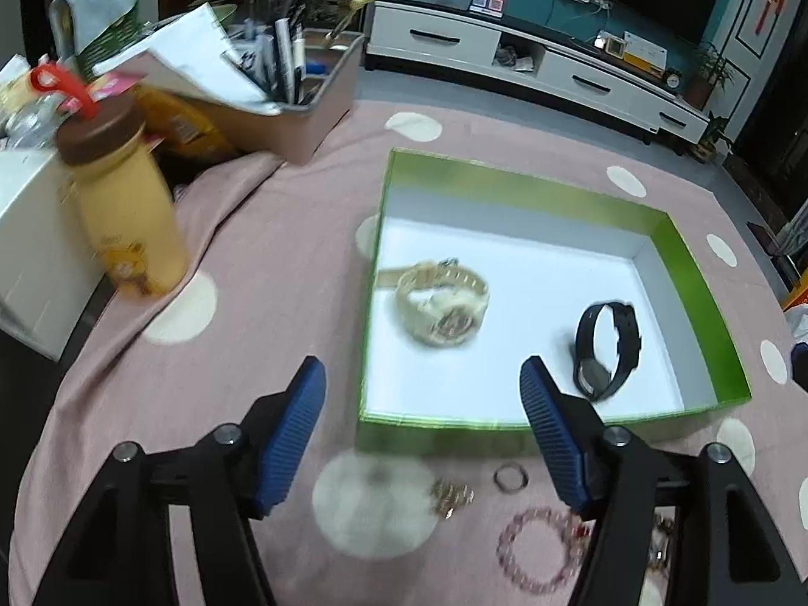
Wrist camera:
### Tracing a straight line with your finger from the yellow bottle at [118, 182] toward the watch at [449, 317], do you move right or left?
right

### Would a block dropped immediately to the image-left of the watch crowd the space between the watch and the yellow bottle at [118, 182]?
yes

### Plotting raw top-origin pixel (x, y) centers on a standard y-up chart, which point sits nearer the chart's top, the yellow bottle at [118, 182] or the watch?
the watch

